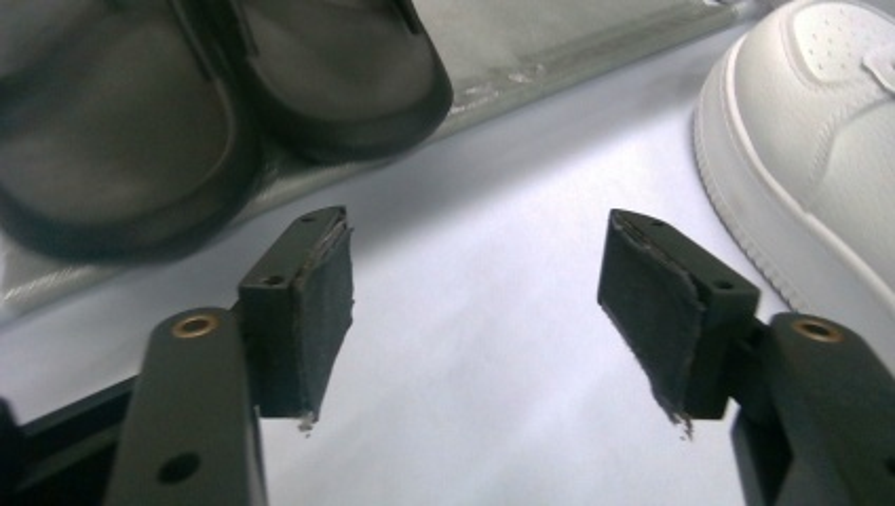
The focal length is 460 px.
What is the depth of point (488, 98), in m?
0.24
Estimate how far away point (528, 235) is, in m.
0.20
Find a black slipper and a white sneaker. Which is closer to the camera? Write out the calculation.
Black slipper: at (336, 62), depth ≈ 20.0 cm
White sneaker: at (794, 127), depth ≈ 17.7 cm
Compare the depths: 17.7 < 20.0
Closer: white sneaker
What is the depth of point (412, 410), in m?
0.15
